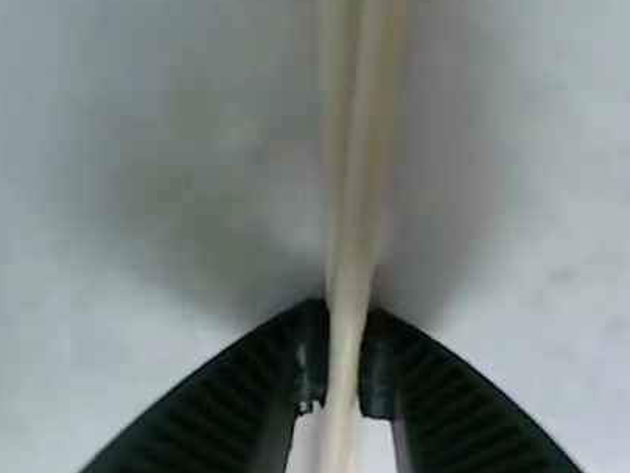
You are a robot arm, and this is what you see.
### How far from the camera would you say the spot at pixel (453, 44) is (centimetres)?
11.2 cm

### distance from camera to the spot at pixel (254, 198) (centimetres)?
12.6 cm

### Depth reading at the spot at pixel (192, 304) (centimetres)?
13.5 cm

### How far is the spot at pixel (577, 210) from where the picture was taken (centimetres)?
12.1 cm

